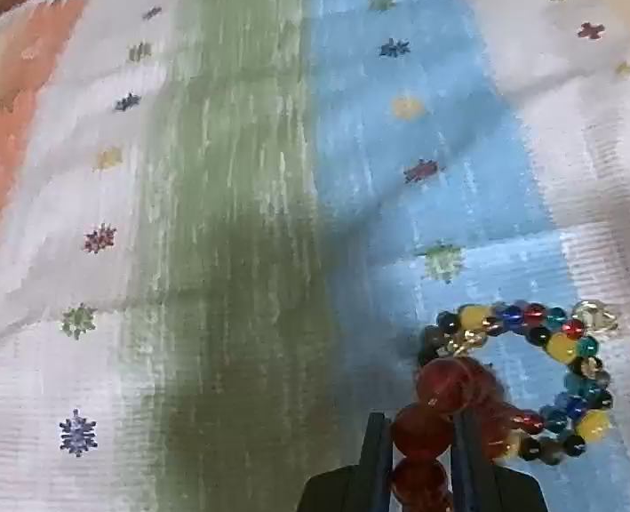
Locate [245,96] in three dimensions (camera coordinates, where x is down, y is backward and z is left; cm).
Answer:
(-10.3, -34.3, 4.7)

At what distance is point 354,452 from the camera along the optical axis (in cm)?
21.3

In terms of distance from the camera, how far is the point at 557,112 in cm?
28.7

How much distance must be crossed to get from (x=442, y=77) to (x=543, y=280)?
154 millimetres

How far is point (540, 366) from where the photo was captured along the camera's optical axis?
8.43 inches

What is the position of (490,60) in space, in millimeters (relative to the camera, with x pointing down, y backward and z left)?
(-130, -327, -110)

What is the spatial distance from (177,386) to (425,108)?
206mm

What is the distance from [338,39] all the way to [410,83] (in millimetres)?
72

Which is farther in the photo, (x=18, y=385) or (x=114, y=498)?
(x=18, y=385)

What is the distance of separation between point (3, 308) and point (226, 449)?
171 mm

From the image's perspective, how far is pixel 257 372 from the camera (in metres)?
0.241

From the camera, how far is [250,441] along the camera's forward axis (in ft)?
0.732

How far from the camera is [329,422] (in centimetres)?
22.3

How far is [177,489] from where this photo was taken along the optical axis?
0.215m

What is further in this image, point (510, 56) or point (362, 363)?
point (510, 56)

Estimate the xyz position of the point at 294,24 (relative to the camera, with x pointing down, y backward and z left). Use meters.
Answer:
(-0.171, -0.381, 0.021)

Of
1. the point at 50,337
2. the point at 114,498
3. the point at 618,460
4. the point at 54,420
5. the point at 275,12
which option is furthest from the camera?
the point at 275,12

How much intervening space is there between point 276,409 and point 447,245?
110 millimetres

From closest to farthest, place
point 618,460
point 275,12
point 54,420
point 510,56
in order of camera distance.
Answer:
point 618,460
point 54,420
point 510,56
point 275,12

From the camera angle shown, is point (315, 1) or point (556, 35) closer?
point (556, 35)

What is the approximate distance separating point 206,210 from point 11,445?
0.164 meters

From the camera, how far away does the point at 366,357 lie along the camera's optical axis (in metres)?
0.236

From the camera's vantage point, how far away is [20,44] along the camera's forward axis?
46.5 cm
